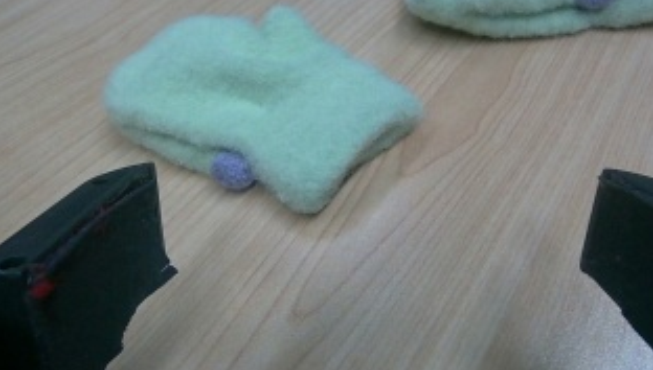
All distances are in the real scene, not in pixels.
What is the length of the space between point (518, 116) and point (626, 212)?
0.094 m

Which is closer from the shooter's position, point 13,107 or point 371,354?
point 371,354

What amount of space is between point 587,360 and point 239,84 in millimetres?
139

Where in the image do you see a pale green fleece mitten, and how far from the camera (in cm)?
(258,122), 15.7 cm

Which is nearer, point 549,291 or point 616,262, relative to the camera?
point 616,262

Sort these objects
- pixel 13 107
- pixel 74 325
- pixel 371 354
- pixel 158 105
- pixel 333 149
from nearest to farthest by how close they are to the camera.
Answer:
pixel 74 325 → pixel 371 354 → pixel 333 149 → pixel 158 105 → pixel 13 107

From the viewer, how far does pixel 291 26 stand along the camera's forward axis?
19.0 cm

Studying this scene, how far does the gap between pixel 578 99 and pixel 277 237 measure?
0.122 meters

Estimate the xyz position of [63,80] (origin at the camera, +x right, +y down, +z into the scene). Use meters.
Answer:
(-0.130, -0.052, 0.224)

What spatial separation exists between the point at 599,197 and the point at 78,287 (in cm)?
9.2

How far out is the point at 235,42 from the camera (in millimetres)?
180

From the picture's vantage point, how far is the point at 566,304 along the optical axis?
12.0cm

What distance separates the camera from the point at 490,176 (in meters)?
0.150

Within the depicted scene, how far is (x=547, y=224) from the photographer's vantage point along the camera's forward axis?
5.34 inches

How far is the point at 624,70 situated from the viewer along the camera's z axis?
174 millimetres

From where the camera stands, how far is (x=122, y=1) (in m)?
0.274

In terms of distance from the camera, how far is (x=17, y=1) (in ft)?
0.977

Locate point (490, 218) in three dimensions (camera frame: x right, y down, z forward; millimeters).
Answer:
(51, 10, 140)
